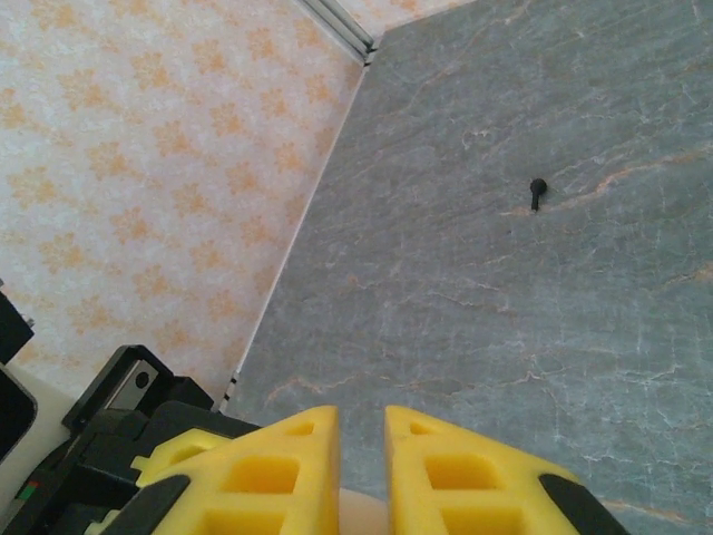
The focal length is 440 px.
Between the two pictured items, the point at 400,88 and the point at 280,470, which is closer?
the point at 280,470

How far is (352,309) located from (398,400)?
0.468 ft

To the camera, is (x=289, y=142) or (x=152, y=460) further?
(x=289, y=142)

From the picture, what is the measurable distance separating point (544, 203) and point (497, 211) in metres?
0.050

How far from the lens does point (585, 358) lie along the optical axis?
349mm

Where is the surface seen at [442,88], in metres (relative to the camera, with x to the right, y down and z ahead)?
(0.112, -0.239, 0.592)

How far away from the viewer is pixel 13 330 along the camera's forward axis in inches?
4.70

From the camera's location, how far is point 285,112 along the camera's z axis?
2.508ft

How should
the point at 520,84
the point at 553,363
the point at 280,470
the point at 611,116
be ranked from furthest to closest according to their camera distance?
the point at 520,84 → the point at 611,116 → the point at 553,363 → the point at 280,470

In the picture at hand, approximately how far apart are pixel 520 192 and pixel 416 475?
0.427 m

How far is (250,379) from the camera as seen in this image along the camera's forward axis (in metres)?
0.673

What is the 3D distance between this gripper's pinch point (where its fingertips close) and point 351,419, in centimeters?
43.2

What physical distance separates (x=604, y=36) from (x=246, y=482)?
0.530 metres

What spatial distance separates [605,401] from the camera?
0.329 metres

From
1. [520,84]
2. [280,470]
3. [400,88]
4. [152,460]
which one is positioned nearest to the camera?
[280,470]

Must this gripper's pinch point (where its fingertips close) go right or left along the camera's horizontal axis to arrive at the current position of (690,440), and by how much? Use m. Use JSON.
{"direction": "right", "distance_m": 0.218}

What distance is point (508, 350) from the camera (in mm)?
397

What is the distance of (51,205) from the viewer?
57.8cm

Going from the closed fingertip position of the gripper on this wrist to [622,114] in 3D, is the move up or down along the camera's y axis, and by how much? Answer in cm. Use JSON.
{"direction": "up", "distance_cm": 17.4}

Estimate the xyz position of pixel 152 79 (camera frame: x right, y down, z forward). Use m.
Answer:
(-0.303, -0.267, 0.626)

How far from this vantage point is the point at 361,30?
0.796m

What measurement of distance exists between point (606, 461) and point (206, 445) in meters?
0.307

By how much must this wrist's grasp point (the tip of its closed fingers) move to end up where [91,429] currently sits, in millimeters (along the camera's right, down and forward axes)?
(-84, 16, 41)

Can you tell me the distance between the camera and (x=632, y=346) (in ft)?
1.080

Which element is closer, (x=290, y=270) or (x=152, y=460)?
(x=152, y=460)

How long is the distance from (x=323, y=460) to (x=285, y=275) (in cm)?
64.5

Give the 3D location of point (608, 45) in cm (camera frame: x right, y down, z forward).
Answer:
(25.0, -22.0, 43.4)
